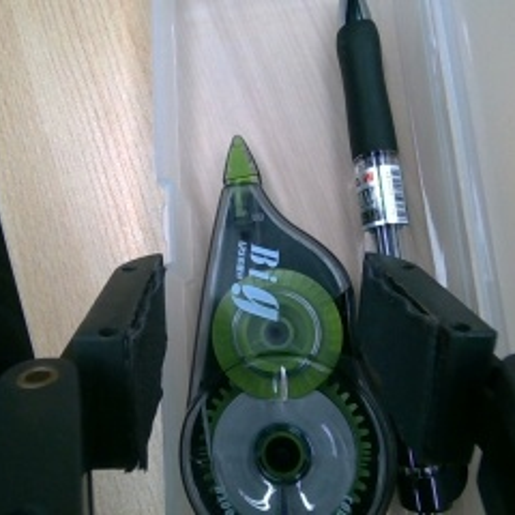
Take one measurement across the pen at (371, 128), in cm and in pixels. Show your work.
Physical span: about 1.1 cm
Edge pixels: (348, 132), (390, 126)
Span in pixels = sqrt((390 - 348)^2 + (132 - 126)^2) = 42 px
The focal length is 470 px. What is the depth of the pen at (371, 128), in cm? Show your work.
Depth = focal length * physical span / span in pixels = 470 * 1.1 / 42 = 12.3 cm
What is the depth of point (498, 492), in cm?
6.3
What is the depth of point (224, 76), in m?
0.14
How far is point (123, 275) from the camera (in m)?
0.09
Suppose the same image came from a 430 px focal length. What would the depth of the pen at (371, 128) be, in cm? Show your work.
Depth = focal length * physical span / span in pixels = 430 * 1.1 / 42 = 11.3 cm
